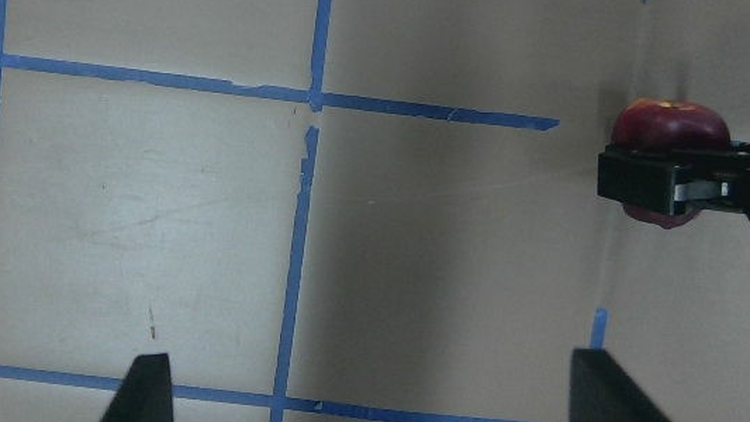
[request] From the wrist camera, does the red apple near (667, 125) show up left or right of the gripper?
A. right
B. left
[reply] A.
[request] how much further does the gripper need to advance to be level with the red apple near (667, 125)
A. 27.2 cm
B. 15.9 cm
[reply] A.
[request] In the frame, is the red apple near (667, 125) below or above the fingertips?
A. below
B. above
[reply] B.
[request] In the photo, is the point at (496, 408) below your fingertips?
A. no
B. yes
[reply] B.
